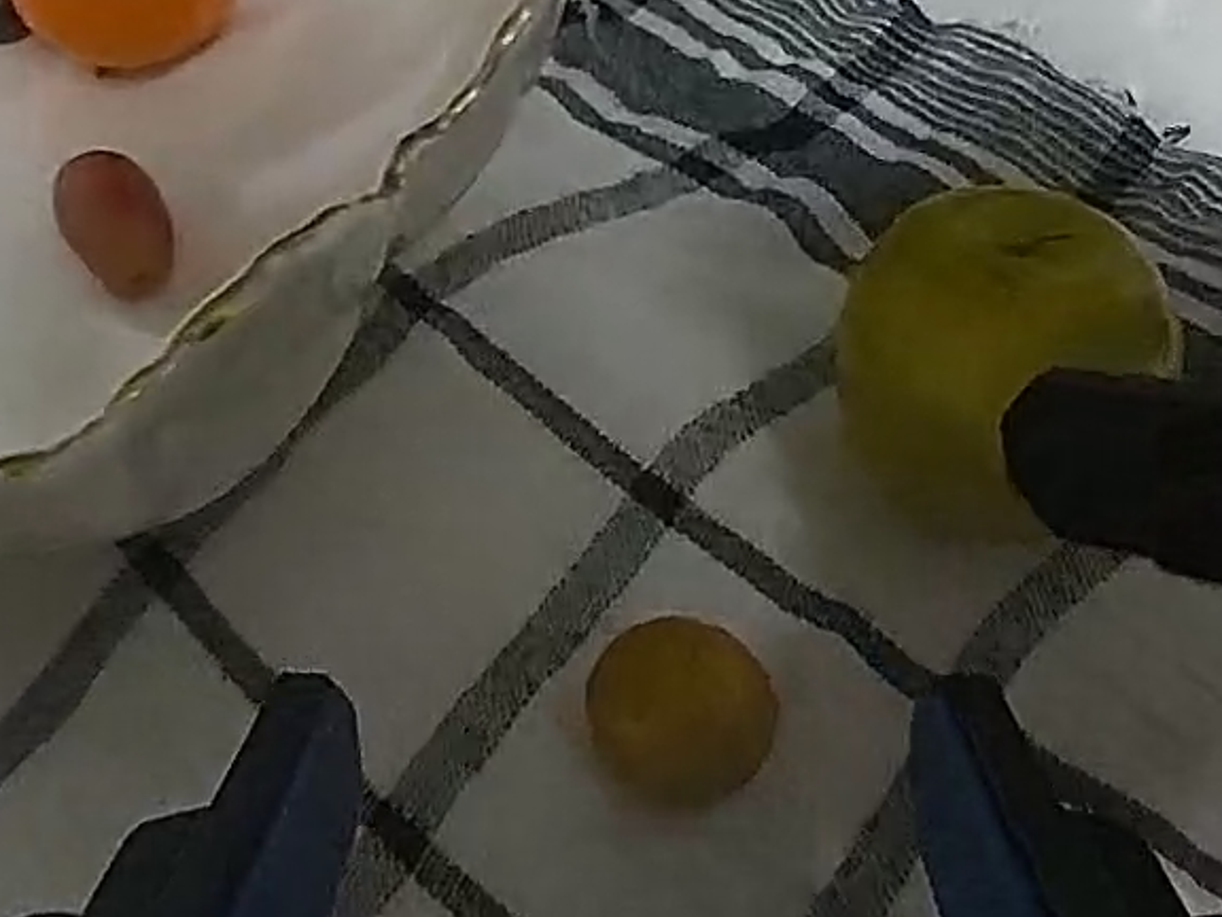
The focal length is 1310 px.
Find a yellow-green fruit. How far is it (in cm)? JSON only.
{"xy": [983, 291], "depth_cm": 16.0}
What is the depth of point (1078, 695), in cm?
16.6
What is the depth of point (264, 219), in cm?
20.5
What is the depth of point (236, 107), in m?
0.226
